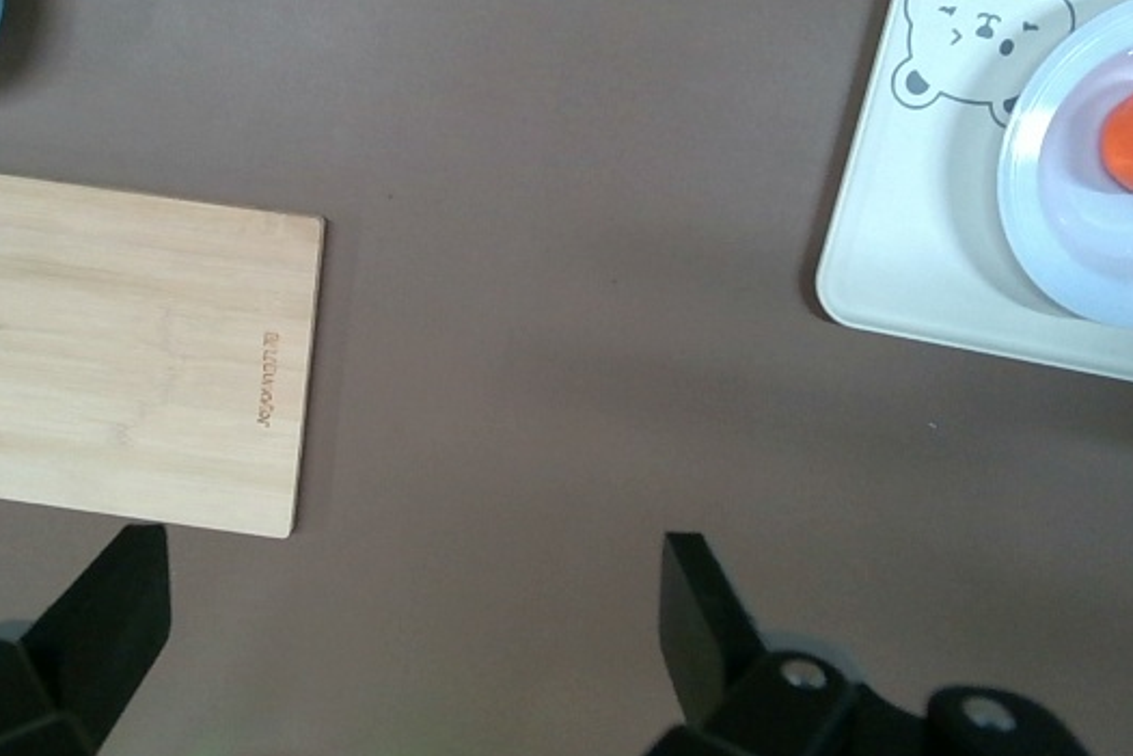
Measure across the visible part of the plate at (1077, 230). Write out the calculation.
True span ≈ 19.3 cm
Edges: (1074, 31), (1074, 312)
Span in the image = 312 - 31 = 281 px
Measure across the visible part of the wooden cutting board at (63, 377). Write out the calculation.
True span ≈ 23.6 cm
Edges: (47, 504), (89, 189)
Span in the image = sqrt((89 - 47)^2 + (504 - 189)^2) = 318 px
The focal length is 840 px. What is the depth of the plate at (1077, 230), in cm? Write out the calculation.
Depth = focal length * true span / span in the image = 840 * 19.3 / 281 = 57.7 cm
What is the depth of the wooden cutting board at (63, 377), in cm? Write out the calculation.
Depth = focal length * true span / span in the image = 840 * 23.6 / 318 = 62.3 cm
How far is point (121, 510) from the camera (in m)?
0.610
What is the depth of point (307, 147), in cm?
57.4
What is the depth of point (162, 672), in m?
0.647
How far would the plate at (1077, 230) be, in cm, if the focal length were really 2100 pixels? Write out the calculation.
Depth = focal length * true span / span in the image = 2100 * 19.3 / 281 = 144.2 cm
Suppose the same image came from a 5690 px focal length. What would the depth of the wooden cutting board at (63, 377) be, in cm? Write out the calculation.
Depth = focal length * true span / span in the image = 5690 * 23.6 / 318 = 422.3 cm
